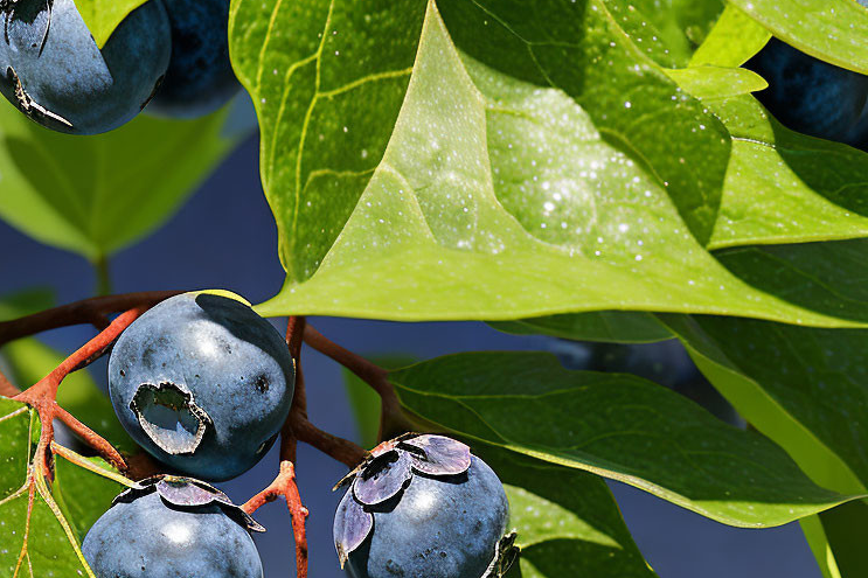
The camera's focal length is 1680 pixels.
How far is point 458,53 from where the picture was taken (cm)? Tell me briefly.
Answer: The depth is 10.6 cm.
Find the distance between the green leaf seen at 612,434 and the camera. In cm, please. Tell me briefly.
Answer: 12.2 cm, roughly.
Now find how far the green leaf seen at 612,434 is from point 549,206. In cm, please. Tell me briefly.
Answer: It's about 2.3 cm.
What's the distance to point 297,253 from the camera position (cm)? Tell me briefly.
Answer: That's 9.8 cm.
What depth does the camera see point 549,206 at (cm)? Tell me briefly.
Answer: 10.5 cm or so.
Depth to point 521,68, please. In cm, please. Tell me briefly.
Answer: 10.6 cm from the camera.
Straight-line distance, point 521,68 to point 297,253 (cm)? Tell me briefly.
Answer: Close to 2.1 cm.
